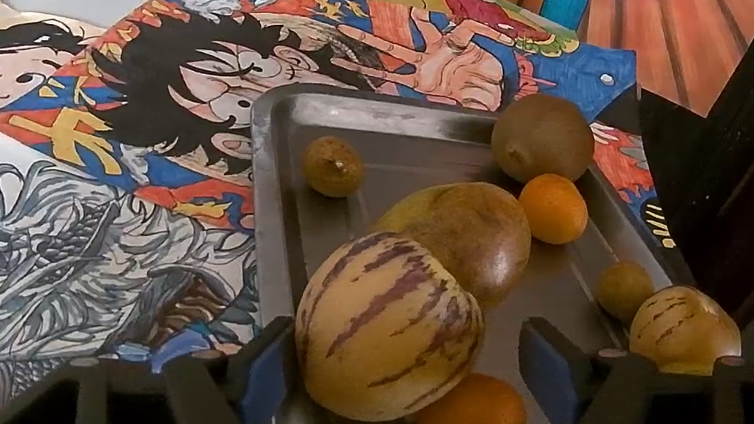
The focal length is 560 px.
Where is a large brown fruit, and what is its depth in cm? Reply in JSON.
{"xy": [467, 235], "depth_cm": 18.8}
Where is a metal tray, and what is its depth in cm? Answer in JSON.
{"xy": [271, 213], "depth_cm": 21.3}
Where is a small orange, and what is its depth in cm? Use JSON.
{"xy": [471, 416], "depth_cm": 15.4}
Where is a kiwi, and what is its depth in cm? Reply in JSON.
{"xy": [543, 139], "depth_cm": 28.9}
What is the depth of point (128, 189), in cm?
20.8
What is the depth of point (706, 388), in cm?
8.3
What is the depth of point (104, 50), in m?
0.284
